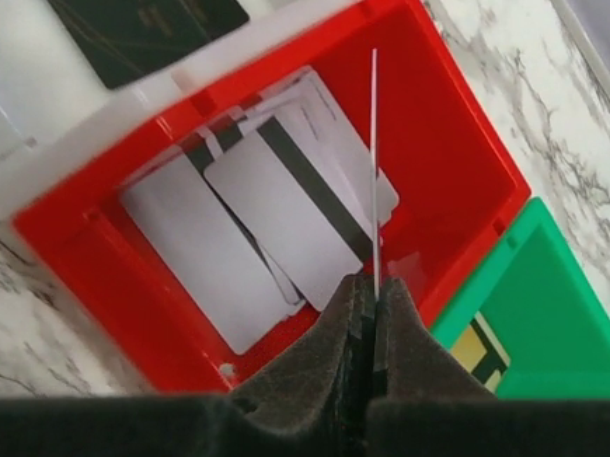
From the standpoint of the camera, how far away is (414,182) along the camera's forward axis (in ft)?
1.043

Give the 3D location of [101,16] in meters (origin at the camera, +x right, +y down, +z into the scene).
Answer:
(-0.084, -0.090, 0.269)

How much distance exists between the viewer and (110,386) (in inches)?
9.80

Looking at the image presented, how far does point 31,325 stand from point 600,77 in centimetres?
46.5

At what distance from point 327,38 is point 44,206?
0.372 ft

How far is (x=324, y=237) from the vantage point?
0.991 ft

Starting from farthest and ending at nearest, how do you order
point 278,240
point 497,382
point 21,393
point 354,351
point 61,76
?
point 497,382 > point 278,240 > point 61,76 > point 21,393 > point 354,351

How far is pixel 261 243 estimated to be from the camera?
0.932ft

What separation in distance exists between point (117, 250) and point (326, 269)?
0.113 metres

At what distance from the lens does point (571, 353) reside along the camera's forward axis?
0.319m

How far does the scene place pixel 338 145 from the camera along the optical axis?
0.316 m

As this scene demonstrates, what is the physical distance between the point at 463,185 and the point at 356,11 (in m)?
0.104

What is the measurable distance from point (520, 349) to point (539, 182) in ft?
0.440

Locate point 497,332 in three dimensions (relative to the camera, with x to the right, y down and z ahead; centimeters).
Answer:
(11.3, 6.2, 34.7)

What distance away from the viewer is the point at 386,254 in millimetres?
309

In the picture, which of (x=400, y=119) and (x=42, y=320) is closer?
(x=42, y=320)

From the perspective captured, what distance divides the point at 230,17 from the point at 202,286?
131 mm

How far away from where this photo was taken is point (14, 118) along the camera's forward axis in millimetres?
206

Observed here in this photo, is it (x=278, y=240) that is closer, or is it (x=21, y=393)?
(x=21, y=393)

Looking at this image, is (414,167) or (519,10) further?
(519,10)

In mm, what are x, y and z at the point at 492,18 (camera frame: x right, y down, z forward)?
(137, -153, 424)

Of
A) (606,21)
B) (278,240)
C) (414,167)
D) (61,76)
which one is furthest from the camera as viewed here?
(606,21)

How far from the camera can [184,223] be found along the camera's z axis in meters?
0.270
